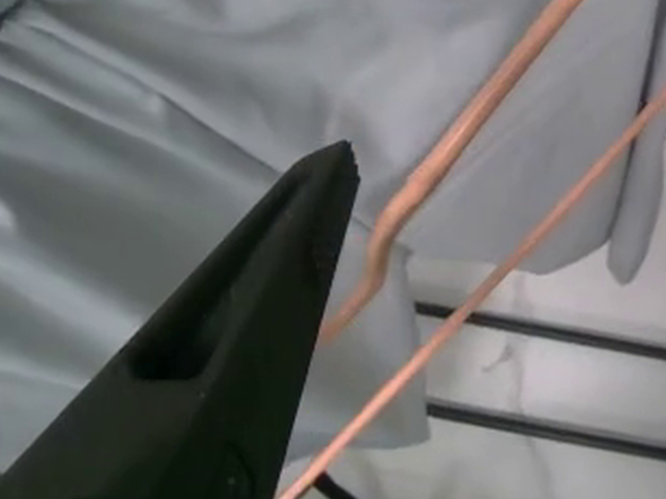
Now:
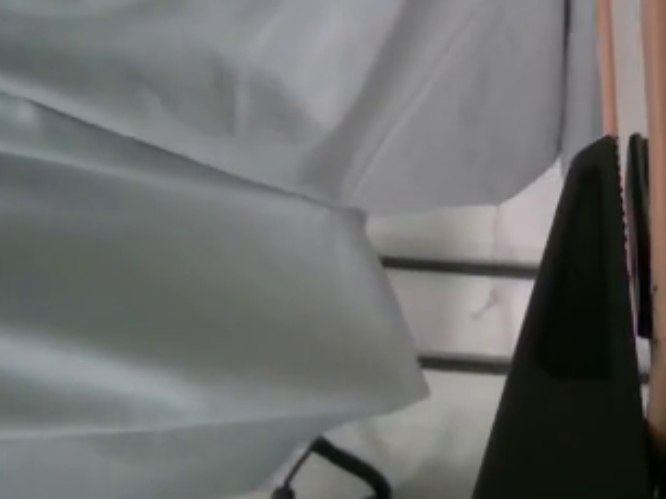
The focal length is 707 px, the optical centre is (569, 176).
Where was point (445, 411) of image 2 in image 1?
[447, 461]
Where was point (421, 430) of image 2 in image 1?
[422, 479]
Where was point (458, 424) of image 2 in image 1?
[458, 477]
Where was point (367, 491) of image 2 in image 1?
out of view
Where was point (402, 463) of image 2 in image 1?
out of view
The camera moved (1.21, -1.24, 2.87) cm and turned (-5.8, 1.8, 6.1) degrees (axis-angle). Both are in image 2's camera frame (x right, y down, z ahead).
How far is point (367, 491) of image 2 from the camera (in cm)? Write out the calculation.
Match in image 1: out of view, so can't triangulate
Depth by eye ≈ 99.0 cm
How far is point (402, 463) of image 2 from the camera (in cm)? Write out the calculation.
Match in image 1: out of view, so can't triangulate
Depth by eye ≈ 100.6 cm
